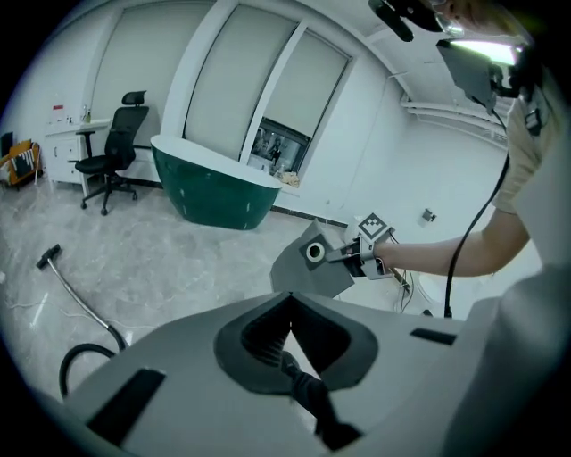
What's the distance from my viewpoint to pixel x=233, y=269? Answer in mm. Close to 929 mm.
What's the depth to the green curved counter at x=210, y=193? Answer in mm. Roughly 960 mm.
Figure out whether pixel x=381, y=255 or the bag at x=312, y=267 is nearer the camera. Pretty sure it's pixel x=381, y=255.
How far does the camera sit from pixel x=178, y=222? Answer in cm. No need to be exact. 104 cm, roughly.
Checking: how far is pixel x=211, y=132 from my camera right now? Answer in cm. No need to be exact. Approximately 132 cm.
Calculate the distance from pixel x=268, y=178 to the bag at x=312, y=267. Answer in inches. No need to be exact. Around 49 in, point to point.
